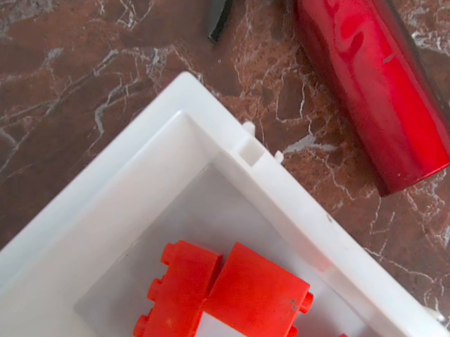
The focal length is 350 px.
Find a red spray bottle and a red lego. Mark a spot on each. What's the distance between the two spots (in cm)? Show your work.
Red spray bottle: pixel (360, 46), depth ≈ 16.0 cm
Red lego: pixel (259, 297), depth ≈ 15.4 cm
Difference in the image plane ≈ 11.5 cm
Depth difference = 16.0 - 15.4 = 0.6 cm
Straight-line distance = sqrt(difference in the image plane^2 + depth difference^2) = sqrt(11.5^2 + 0.6^2) = 11.5 cm
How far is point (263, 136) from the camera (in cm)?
19.7
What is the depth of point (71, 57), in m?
0.20
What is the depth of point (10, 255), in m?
0.11
